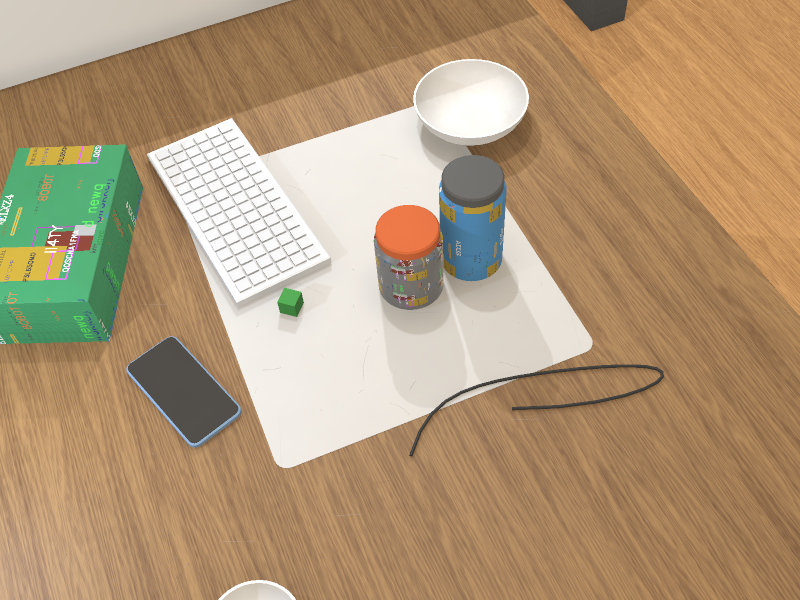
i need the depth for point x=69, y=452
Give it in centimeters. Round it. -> 105 cm.
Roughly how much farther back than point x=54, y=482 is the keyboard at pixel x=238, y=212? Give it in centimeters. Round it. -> 20 cm.
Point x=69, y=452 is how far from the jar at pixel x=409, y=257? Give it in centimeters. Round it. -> 44 cm.
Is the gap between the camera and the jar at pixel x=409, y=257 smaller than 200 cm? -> Yep.
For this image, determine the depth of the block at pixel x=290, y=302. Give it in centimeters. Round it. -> 113 cm.
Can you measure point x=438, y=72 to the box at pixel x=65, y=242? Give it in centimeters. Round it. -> 56 cm.
